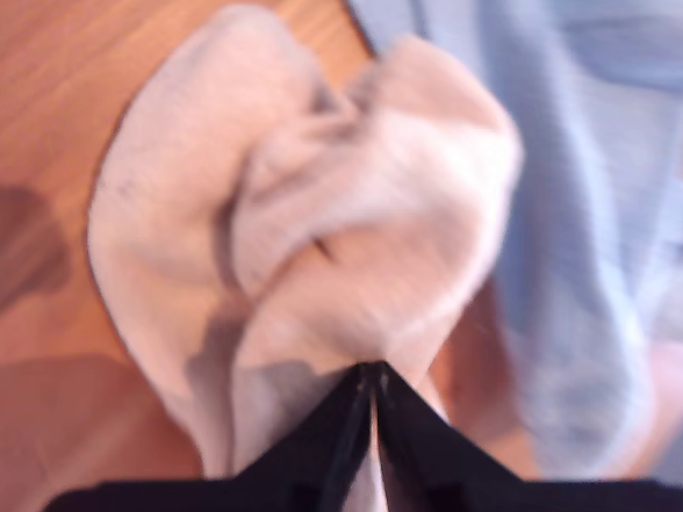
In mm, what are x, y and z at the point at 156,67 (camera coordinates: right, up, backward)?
(-47, 48, -137)

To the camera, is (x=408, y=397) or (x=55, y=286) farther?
(x=55, y=286)

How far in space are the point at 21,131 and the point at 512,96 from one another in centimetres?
14.0

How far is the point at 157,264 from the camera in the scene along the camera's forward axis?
0.438 ft

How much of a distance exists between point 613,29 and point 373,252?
127mm

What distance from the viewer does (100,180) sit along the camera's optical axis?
0.130 m

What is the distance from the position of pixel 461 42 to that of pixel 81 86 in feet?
0.357

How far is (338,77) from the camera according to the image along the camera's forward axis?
15.5 centimetres

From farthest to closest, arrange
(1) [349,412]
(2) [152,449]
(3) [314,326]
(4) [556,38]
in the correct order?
(4) [556,38]
(2) [152,449]
(3) [314,326]
(1) [349,412]

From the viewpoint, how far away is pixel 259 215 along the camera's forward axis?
13.1cm

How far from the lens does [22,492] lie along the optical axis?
0.137m

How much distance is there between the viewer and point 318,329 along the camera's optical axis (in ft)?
0.415

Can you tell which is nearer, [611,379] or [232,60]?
[232,60]

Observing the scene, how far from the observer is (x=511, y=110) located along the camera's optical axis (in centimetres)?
17.0

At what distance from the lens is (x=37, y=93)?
0.421 feet

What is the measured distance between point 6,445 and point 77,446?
0.016m

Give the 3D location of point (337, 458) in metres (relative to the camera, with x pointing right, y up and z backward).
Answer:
(-0.001, -0.033, -0.086)

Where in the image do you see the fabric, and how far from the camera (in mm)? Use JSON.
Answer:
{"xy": [365, 305], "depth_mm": 126}
